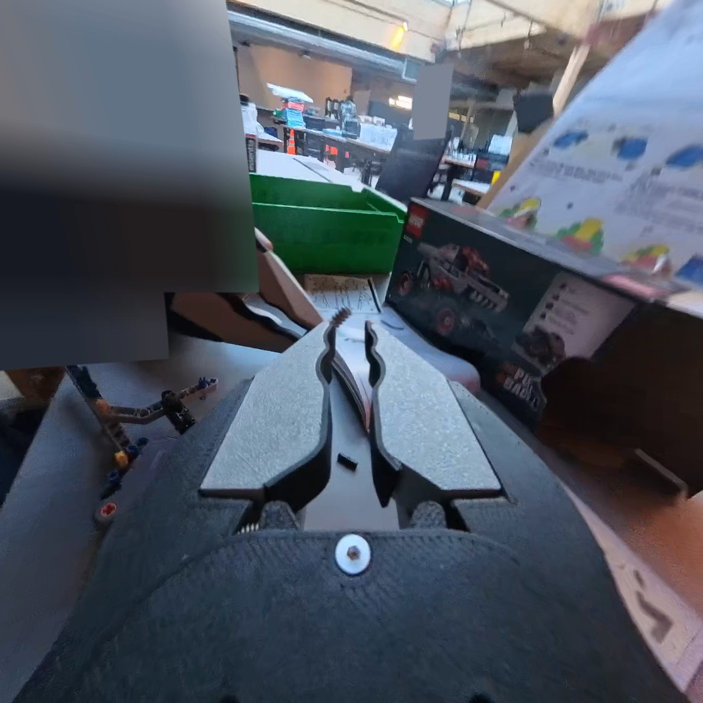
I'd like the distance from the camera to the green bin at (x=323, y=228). 44 centimeters
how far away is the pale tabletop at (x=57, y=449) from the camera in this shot 20 centimeters
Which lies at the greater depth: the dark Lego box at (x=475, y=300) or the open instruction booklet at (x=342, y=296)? the open instruction booklet
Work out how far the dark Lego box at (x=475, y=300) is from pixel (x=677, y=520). 23 centimeters
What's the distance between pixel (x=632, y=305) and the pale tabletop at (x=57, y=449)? 40 centimeters
